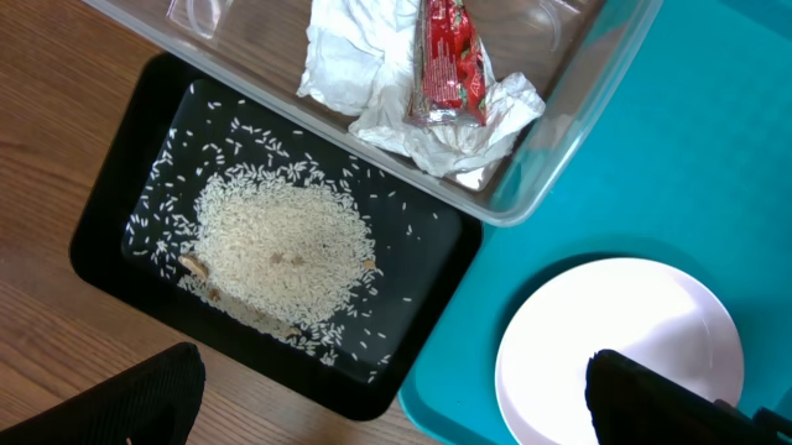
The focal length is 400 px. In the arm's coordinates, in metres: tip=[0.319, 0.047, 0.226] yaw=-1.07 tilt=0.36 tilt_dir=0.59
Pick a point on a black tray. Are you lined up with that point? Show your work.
Black tray: at (337, 387)
Spot straight below the gripper: (405, 238)
Offset right in the picture ≈ -0.055 m
Offset up in the picture ≈ -0.124 m
Picture right, in the arm's axes = (cos(yaw), sin(yaw)) = (cos(-1.07), sin(-1.07)) = (0.480, -0.877)
Picture up, in the arm's axes = (-sin(yaw), cos(yaw)) = (0.877, 0.480)
Move = offset right × picture right + offset up × picture up = -0.055 × (0.480, -0.877) + (-0.124) × (0.877, 0.480) = (-0.135, -0.011) m
New position = tip + move = (0.319, 0.047) + (-0.135, -0.011) = (0.184, 0.036) m
Distance to move = √((-0.135)² + (-0.011)²) = 0.135 m
Lined up (within 0.02 m)? 0.135 ≥ 0.02, so no
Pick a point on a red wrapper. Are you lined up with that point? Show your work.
Red wrapper: at (449, 88)
Spot straight below the gripper: (405, 238)
Offset right in the picture ≈ 0.028 m
Offset up in the picture ≈ 0.107 m
Picture right, in the arm's axes = (cos(yaw), sin(yaw)) = (cos(-1.07), sin(-1.07)) = (0.480, -0.877)
Picture up, in the arm's axes = (-sin(yaw), cos(yaw)) = (0.877, 0.480)
Move = offset right × picture right + offset up × picture up = 0.028 × (0.480, -0.877) + 0.107 × (0.877, 0.480) = (0.107, 0.027) m
New position = tip + move = (0.319, 0.047) + (0.107, 0.027) = (0.426, 0.074) m
Distance to move = √(0.107² + 0.027²) = 0.110 m
Lined up (within 0.02 m)? 0.110 ≥ 0.02, so no
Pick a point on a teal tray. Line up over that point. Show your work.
Teal tray: at (670, 195)
Spot straight below the gripper: (405, 238)
Offset right in the picture ≈ 0.206 m
Offset up in the picture ≈ 0.038 m
Picture right, in the arm's axes = (cos(yaw), sin(yaw)) = (cos(-1.07), sin(-1.07)) = (0.480, -0.877)
Picture up, in the arm's axes = (-sin(yaw), cos(yaw)) = (0.877, 0.480)
Move = offset right × picture right + offset up × picture up = 0.206 × (0.480, -0.877) + 0.038 × (0.877, 0.480) = (0.132, -0.162) m
New position = tip + move = (0.319, 0.047) + (0.132, -0.162) = (0.451, -0.115) m
Distance to move = √(0.132² + (-0.162)²) = 0.209 m
Lined up before the move (within 0.02 m)? 0.209 ≥ 0.02, so no
